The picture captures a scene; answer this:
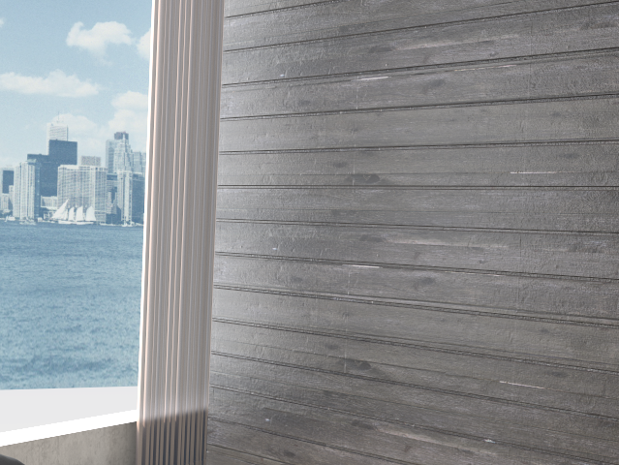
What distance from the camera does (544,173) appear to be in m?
2.44

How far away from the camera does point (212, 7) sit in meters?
3.89

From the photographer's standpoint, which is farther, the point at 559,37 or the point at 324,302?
the point at 324,302

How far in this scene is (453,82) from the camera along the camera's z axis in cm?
264

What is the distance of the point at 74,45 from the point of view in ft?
103

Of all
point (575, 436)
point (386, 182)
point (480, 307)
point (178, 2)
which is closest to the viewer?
point (575, 436)

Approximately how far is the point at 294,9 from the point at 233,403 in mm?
1449

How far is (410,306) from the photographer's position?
2.72 meters

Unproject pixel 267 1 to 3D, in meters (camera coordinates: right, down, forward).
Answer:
(-0.15, -0.83, 3.15)

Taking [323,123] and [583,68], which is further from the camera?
[323,123]

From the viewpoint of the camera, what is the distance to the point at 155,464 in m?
3.69

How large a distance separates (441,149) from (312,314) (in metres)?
0.74

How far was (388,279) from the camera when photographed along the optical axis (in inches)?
109

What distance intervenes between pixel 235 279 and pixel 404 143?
87 centimetres

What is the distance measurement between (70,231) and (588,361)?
3051 centimetres

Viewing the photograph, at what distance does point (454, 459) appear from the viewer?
2.60m

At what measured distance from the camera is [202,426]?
393 centimetres

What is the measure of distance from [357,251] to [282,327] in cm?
43

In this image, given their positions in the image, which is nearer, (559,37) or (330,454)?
(559,37)

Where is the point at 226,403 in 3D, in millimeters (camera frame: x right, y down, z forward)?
(-313, 643, 3227)

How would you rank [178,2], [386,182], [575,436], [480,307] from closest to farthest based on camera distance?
1. [575,436]
2. [480,307]
3. [386,182]
4. [178,2]

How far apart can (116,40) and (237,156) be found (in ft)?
99.0

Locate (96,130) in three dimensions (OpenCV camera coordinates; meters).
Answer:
(-7.68, -3.68, 31.65)
